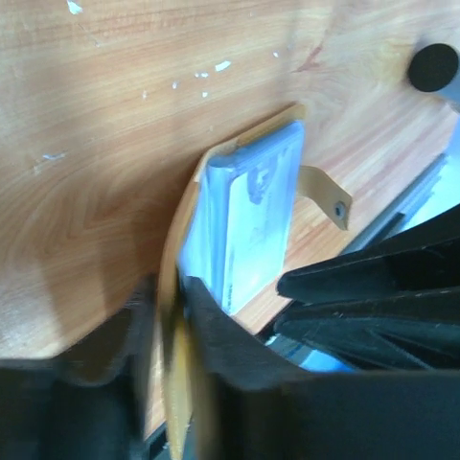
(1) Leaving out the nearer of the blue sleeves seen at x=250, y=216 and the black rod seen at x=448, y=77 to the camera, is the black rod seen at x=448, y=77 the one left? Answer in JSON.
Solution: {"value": "yes"}
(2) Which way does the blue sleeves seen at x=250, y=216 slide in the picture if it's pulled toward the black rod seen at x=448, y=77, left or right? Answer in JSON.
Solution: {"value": "right"}
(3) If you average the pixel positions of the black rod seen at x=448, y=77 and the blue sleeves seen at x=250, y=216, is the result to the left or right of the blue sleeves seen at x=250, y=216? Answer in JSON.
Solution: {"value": "right"}
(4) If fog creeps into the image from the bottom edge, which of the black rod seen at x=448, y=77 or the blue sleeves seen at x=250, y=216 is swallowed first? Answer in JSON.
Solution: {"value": "the blue sleeves"}
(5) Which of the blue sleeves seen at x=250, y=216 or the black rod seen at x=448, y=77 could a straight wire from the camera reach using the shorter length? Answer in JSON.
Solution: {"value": "the blue sleeves"}
